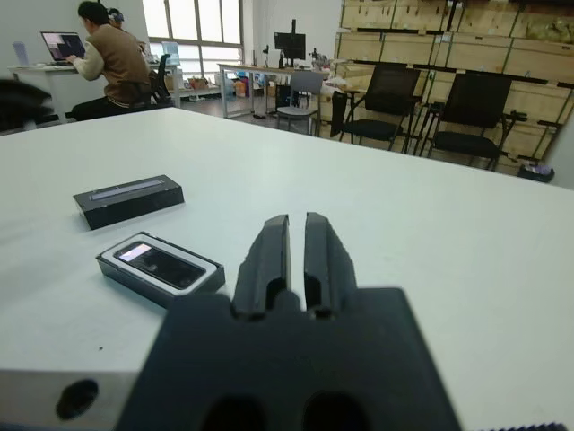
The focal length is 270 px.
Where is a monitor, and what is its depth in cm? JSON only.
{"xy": [63, 45], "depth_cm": 219.0}
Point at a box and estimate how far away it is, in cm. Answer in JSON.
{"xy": [114, 204], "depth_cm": 31.7}
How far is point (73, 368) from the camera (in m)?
0.171
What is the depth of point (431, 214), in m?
0.402
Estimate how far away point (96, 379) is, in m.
0.167
